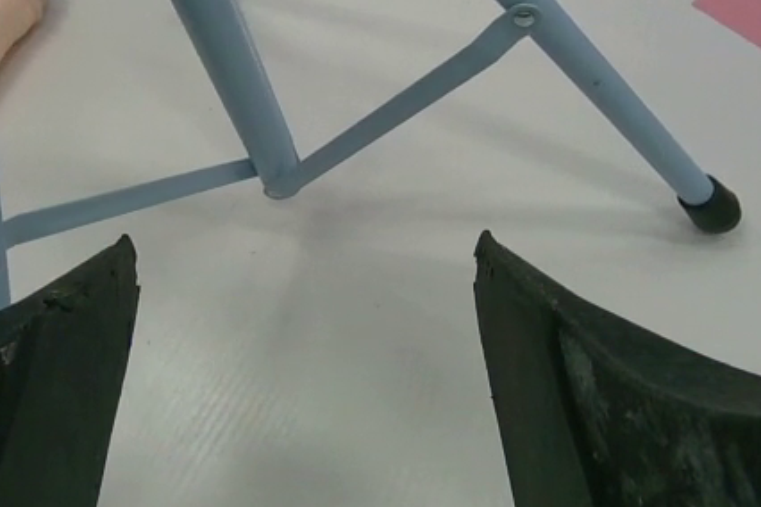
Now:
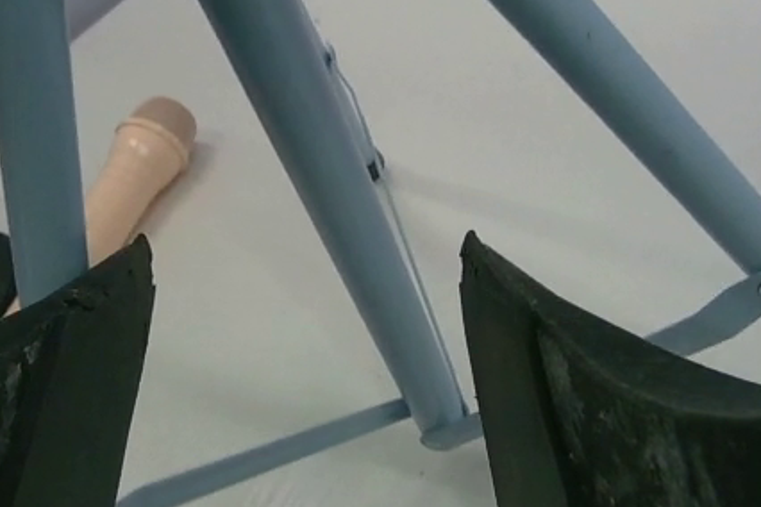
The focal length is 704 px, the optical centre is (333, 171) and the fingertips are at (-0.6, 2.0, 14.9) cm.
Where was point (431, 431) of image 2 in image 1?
[271, 181]
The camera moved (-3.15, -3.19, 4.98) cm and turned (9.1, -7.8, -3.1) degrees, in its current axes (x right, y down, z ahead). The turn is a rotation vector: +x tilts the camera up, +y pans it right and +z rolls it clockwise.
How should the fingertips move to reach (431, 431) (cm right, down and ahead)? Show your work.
Match in image 1: (271, 181)
Lens distortion: small
Without the rotation = (271, 181) rotated by (-9.1, 7.8, 3.1) degrees = (363, 293)
Disparity in y = 293 - 431 = -138 px
Pixels from centre = 293 - 171 = 122 px
Depth = (focal length * move down - pixels from centre * move ahead) / disparity = (704 * (-3.19) - 122 * 4.98) / (-138) = (-2245.76 - 607.56) / (-138) = -2853.32 / (-138) = 20.7 cm
Right of the camera = (x - centre x) * depth / focal length = (431 - 333) * 20.7 / 704 = 2.9 cm
Down from the camera = (y - centre y) * depth / focal length = (431 - 171) * 20.7 / 704 = 7.6 cm
From the fingertips = (right, down, depth) - fingertips = (2.9, 7.6, 20.7) - (-0.6, 2.0, 14.9) = (3.5, 5.6, 5.8) cm
Between the fingers? no
